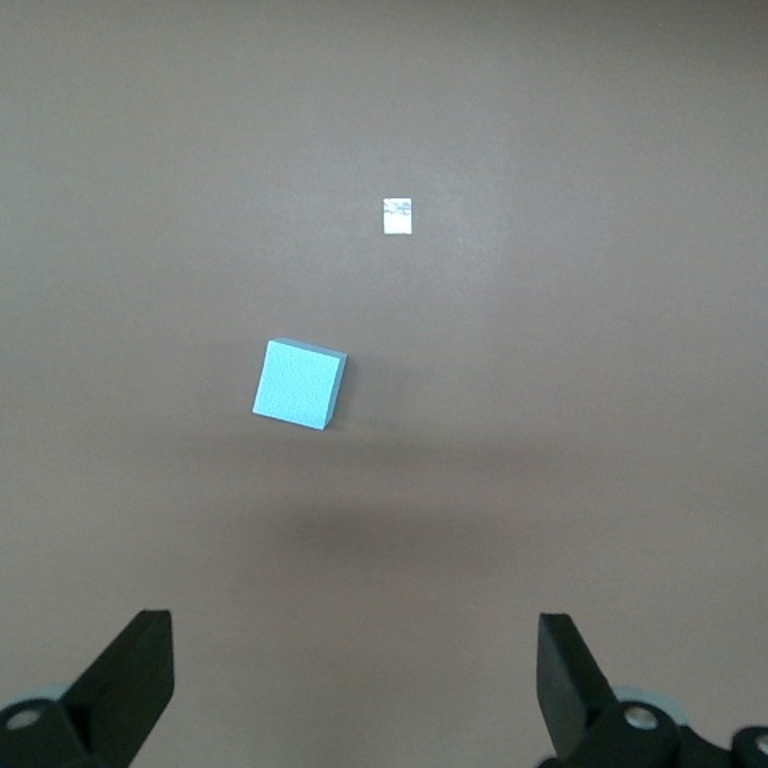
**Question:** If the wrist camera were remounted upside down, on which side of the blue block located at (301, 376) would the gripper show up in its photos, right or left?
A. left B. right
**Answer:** A

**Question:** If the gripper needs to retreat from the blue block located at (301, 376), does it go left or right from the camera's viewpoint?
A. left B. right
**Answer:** B

